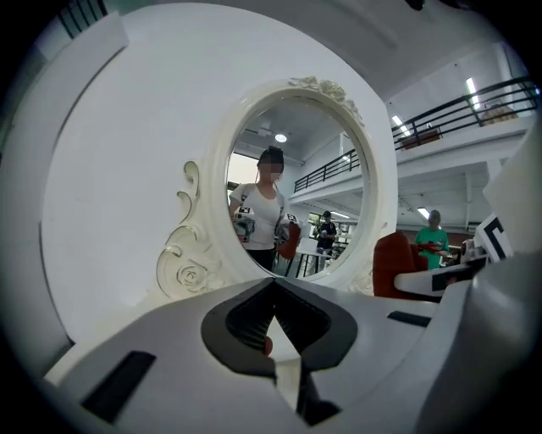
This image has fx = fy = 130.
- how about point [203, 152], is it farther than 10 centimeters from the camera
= yes
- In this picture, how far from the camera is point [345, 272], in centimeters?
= 32.4
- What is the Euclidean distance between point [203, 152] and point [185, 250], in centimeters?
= 20.0
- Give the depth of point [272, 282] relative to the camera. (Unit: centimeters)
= 10.0
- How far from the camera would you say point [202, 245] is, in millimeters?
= 230
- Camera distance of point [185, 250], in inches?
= 8.7
